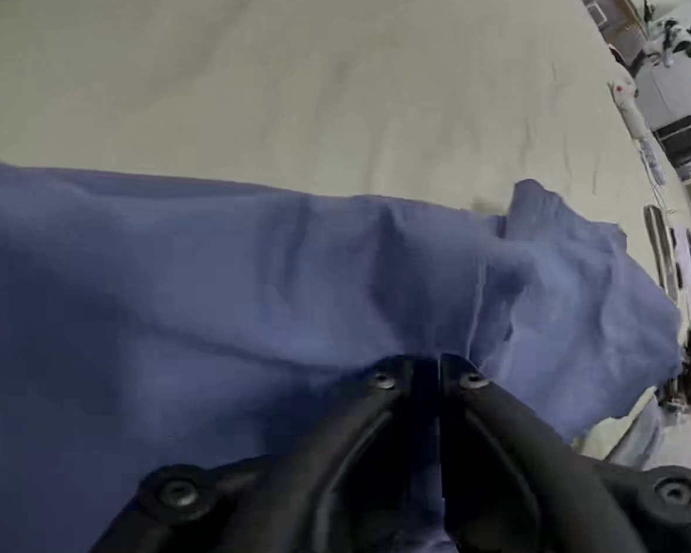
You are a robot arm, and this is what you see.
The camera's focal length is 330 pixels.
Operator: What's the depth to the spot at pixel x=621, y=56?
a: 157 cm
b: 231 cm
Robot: b
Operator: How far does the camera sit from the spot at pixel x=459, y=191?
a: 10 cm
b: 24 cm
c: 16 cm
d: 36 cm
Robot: c
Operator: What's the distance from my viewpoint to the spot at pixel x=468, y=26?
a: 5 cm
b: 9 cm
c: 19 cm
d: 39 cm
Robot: c
